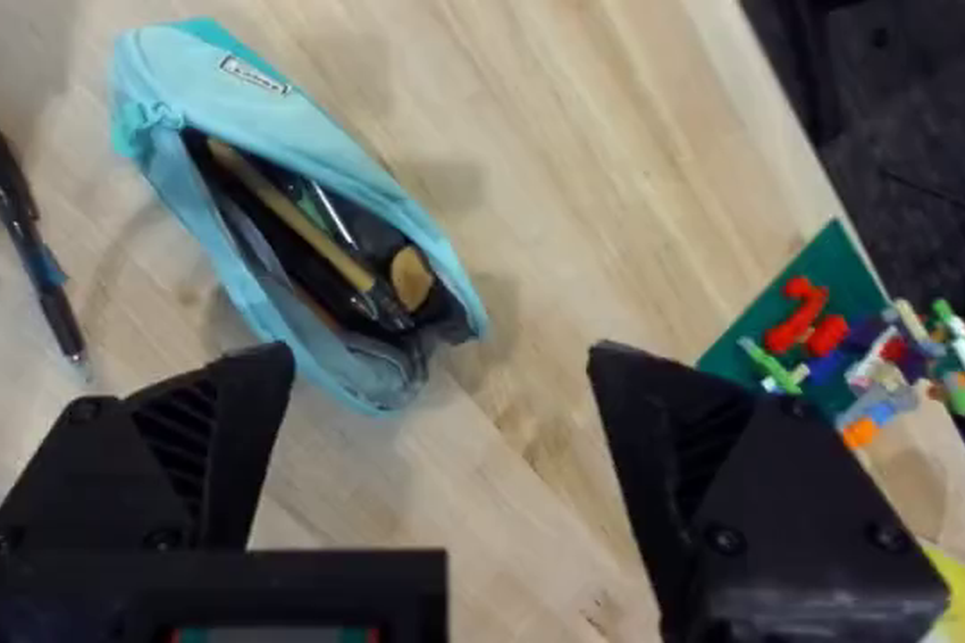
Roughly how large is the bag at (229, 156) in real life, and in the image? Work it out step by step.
Physical size: about 22.0 cm
Endpoints: (118, 40), (426, 362)
Size in the image = sqrt((426 - 118)^2 + (362 - 40)^2) = 446 px
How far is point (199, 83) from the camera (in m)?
0.287
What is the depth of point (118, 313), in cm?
36.7
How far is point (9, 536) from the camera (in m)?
0.109
